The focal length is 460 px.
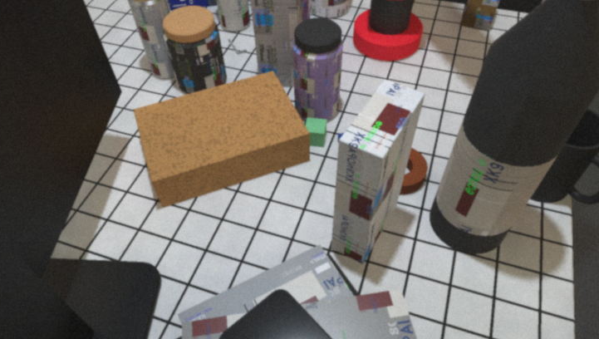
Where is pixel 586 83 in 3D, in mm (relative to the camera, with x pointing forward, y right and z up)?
(344, 211, 63)

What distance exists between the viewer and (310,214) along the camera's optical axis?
22.19 inches

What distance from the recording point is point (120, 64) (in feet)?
2.50

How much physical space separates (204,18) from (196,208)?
26.9 centimetres

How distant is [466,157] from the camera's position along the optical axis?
438 mm

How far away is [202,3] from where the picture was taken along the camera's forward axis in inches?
33.83

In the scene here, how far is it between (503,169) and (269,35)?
1.223ft

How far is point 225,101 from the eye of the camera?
2.024ft

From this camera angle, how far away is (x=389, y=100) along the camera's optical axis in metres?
0.42

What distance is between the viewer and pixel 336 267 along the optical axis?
48.6 centimetres

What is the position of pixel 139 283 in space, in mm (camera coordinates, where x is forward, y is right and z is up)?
(497, -176, -126)

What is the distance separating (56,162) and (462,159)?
391 mm

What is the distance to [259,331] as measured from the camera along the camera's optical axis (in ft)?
1.29

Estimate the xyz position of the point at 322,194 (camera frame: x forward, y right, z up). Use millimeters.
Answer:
(583, 29, -32)

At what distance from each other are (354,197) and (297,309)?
116 mm

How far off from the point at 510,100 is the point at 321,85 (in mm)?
283

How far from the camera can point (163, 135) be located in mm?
579

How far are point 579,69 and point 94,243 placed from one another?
0.52 meters
